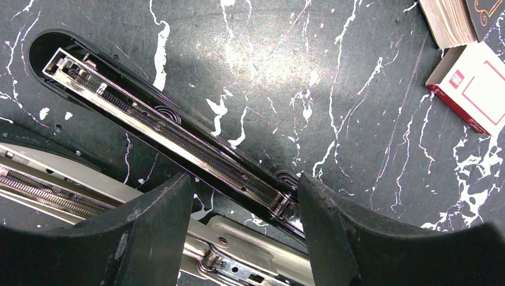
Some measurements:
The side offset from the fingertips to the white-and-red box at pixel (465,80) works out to 14.7 centimetres to the right.
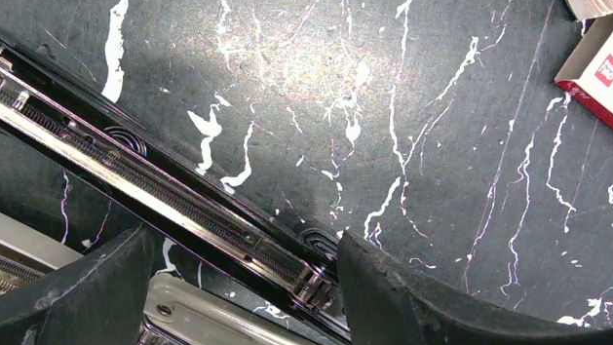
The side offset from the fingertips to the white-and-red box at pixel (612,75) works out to 14.5 centimetres to the right.
